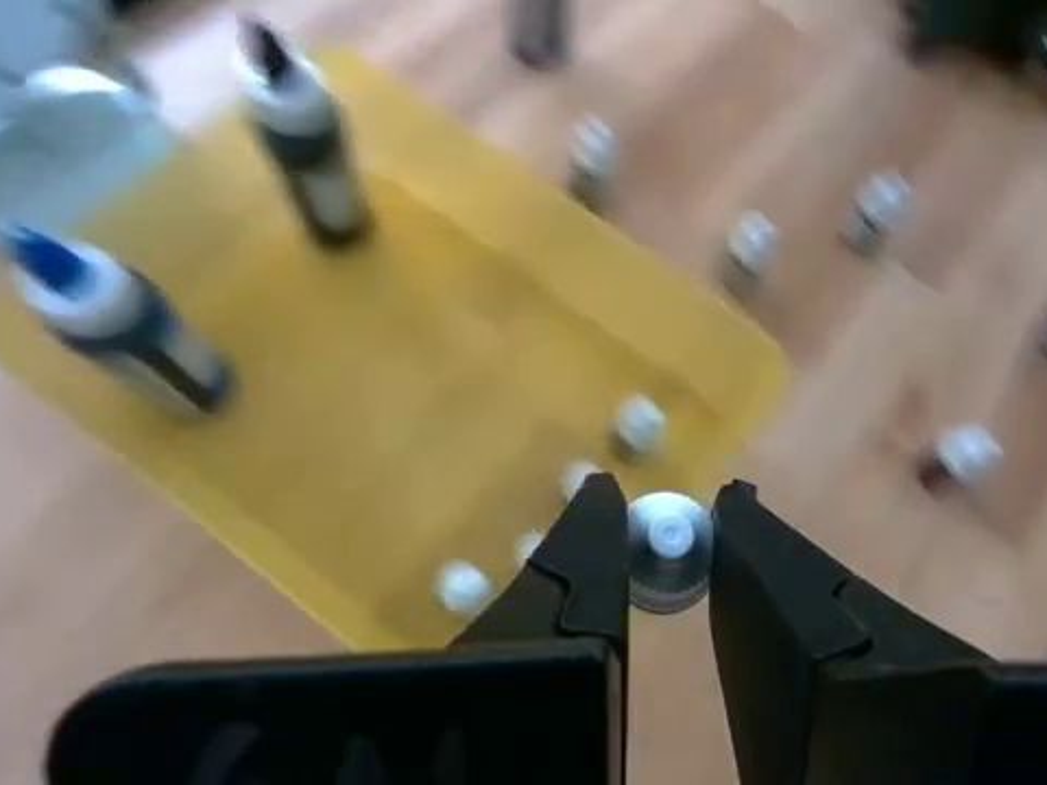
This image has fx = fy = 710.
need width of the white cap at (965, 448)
2.5 cm
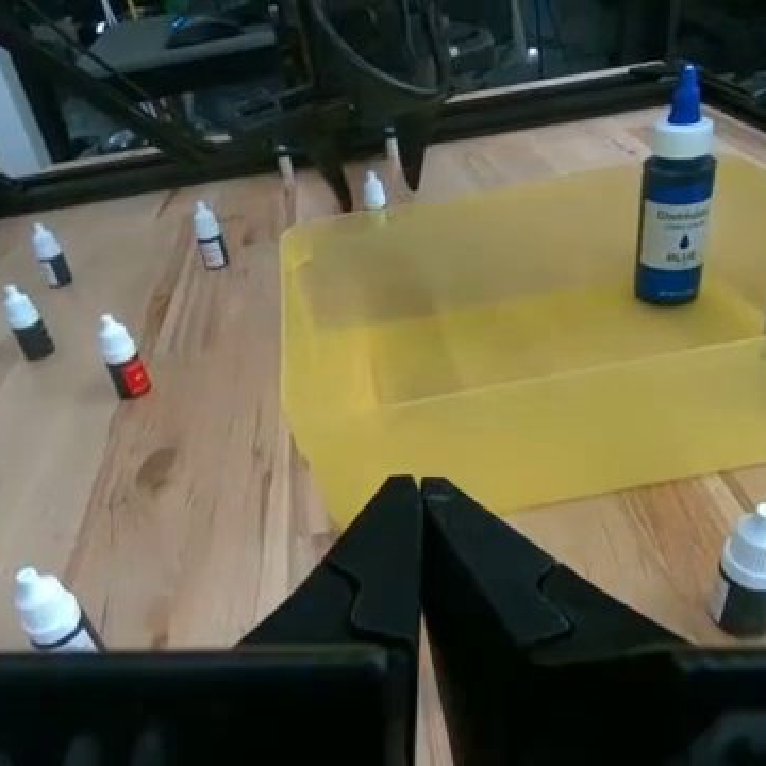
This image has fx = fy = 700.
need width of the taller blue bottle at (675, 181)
3.2 cm
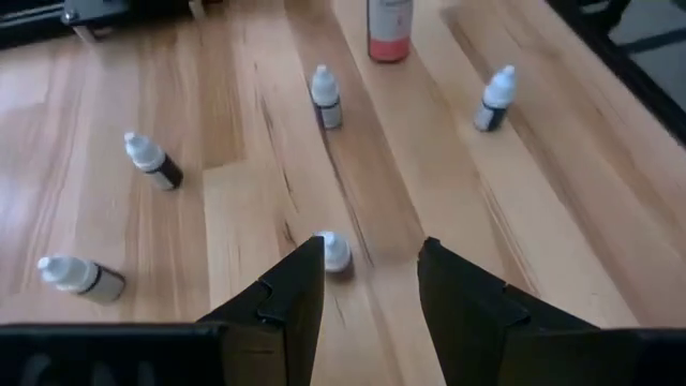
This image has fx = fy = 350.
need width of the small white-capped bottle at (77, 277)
1.7 cm
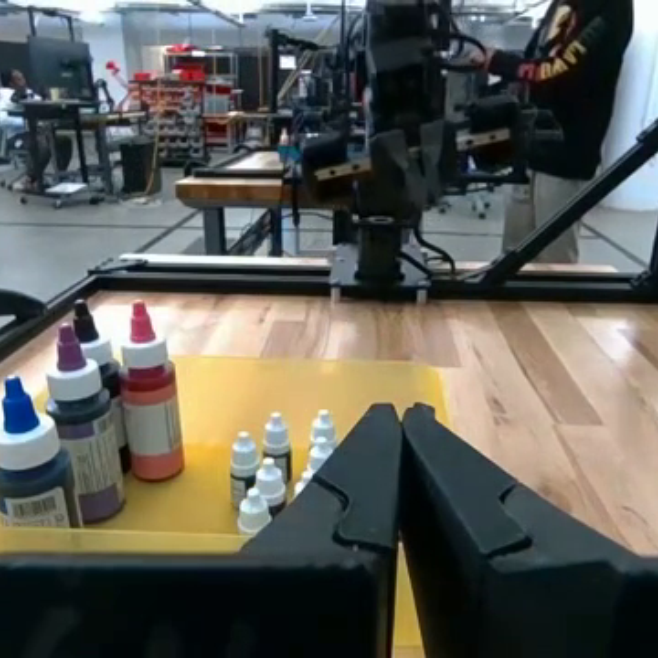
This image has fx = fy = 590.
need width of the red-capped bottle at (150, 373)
3.3 cm
